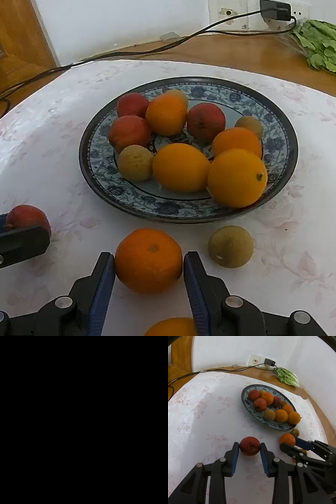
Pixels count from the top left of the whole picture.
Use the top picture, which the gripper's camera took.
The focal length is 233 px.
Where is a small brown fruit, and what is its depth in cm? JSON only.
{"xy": [230, 246], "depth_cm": 11.5}
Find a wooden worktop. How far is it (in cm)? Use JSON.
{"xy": [244, 50], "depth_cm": 31.8}
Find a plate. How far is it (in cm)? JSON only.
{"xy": [282, 127], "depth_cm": 16.2}
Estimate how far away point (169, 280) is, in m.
0.108
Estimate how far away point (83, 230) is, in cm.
15.8
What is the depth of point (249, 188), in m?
0.113
